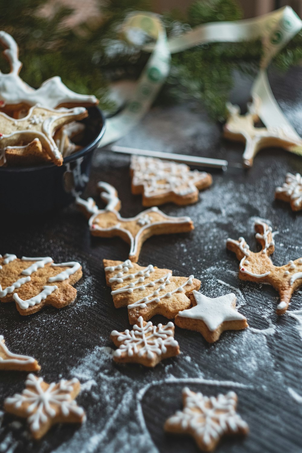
Prompt: Give an estimate of the distance between the reindeer cookie at [130, 224] and the white star-shaped cookie at [211, 316]. (Unit: m) Use a full sentence.
Response: The straight-line distance between the reindeer cookie at [130, 224] and the white star-shaped cookie at [211, 316] is 0.124 metres.

Prompt: Depth of the white star-shaped cookie at [211, 316] from the viewer? (Unit: m) Use a full sentence.
Response: Relative to the camera, the white star-shaped cookie at [211, 316] sits at a depth of 0.471 metres.

Prompt: For the reindeer cookie at [130, 224] and the spot at pixel [261, 367], whose distance to the camera is larger? Use a full sentence.
Response: Comparing how far the reindeer cookie at [130, 224] and the spot at pixel [261, 367] are from the camera, the farther is the reindeer cookie at [130, 224].

Prompt: Please tell me the depth of the spot at pixel [184, 139] as seen from the camera. (Unit: m) Use a full sentence.
Response: From the look of it, the spot at pixel [184, 139] is 0.676 metres from the camera.

Prompt: is the spot at pixel [32, 20] further away than 1 metre from cam
(Y/N)
Response: N.

Prompt: Where along the depth axis is the spot at pixel [300, 48], counting from the camera? (Unit: m) Use a full sentence.
Response: Measured from the camera, the spot at pixel [300, 48] is 0.699 metres away.

